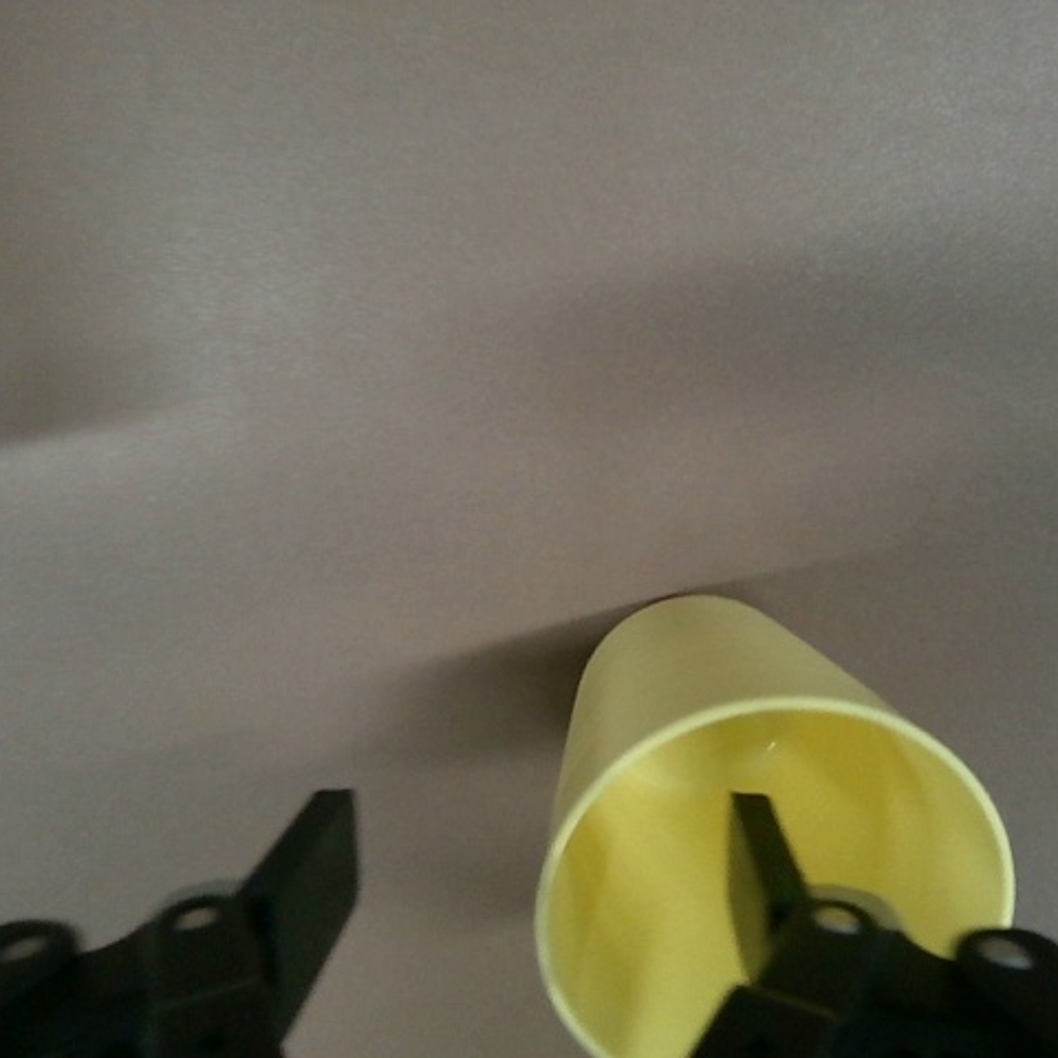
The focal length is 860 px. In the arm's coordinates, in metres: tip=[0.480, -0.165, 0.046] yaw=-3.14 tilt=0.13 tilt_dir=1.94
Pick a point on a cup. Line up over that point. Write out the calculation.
Cup: pixel (763, 772)
Where the gripper would land: (539, 861)
Gap right in the image ≈ 0.055 m
Gap up in the image ≈ -0.009 m, after correcting for the viewing angle (in raw pixels, the point is above the landing spot)
Image right, in the arm's axes = (cos(yaw), sin(yaw)) = (cos(-3.14), sin(-3.14)) = (-1.000, -0.002)
Image up, in the arm's axes = (-sin(yaw), cos(yaw)) = (0.002, -1.000)
Move = gap right × image right + gap up × image up = 0.055 × (-1.000, -0.002) + (-0.009) × (0.002, -1.000) = (-0.055, 0.009) m
New position = tip + move = (0.480, -0.165) + (-0.055, 0.009) = (0.425, -0.156) m
Length of the move = √((-0.055)² + 0.009²) = 0.056 m
Lined up before moving (within 0.02 m)? 0.056 ≥ 0.02, so no
